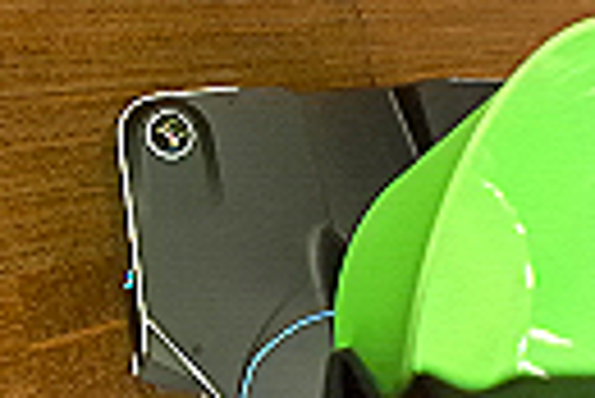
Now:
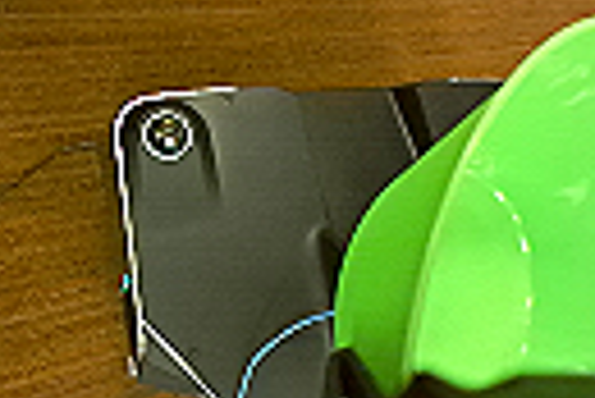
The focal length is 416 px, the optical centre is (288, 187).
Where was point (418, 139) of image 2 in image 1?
[418, 137]
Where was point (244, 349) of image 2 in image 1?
[245, 349]
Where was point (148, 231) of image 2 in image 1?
[151, 231]
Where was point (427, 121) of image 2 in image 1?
[428, 121]
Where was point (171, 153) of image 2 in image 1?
[174, 153]
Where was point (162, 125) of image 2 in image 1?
[166, 125]
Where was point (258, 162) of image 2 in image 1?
[260, 162]
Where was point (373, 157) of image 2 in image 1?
[373, 157]
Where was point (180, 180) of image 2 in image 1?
[182, 180]
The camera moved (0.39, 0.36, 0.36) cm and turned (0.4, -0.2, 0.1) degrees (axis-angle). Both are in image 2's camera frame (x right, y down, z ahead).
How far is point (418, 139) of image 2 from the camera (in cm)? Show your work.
Same point in image 1: (418, 137)
Lens distortion: small
With the camera's turn undone = (418, 137) rotated by (-0.4, 0.2, -0.1) degrees = (419, 140)
Parallax in x = 419 - 418 = 1 px, too small to triangulate
Depth by eye ≈ 60.3 cm
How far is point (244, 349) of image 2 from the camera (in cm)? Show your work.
Same point in image 1: (245, 349)
Lens distortion: small
With the camera's turn undone = (245, 349) rotated by (-0.4, 0.2, -0.1) degrees = (247, 352)
Parallax in x = 247 - 244 = 3 px, too small to triangulate
Depth by eye ≈ 41.9 cm
